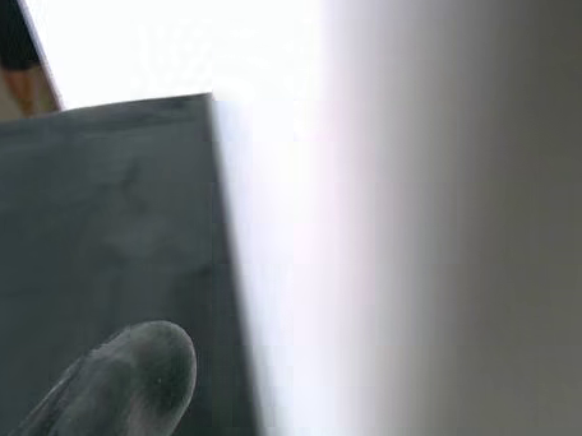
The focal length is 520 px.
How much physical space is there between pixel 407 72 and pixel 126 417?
70 mm

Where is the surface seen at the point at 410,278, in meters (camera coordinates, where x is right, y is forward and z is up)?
(0.021, 0.089, -0.011)

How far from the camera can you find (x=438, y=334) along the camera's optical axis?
0.10 meters

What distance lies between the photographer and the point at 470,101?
101 millimetres

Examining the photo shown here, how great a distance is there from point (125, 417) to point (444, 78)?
70 mm

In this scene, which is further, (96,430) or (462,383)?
(462,383)

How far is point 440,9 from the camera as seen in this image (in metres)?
0.07

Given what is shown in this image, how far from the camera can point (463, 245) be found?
8.4 cm

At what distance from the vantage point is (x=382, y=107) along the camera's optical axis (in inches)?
3.63

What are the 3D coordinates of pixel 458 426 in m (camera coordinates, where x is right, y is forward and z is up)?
(0.037, 0.111, -0.046)

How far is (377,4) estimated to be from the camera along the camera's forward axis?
3.39 inches

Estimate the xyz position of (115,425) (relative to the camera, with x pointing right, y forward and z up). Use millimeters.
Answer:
(-26, 76, -31)

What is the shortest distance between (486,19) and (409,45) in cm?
1.4

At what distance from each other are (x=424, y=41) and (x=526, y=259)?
0.04m

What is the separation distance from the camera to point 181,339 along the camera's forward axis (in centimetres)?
9.0

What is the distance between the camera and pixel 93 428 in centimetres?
7.0

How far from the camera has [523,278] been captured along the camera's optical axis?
3.77 inches

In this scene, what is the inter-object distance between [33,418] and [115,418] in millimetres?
13
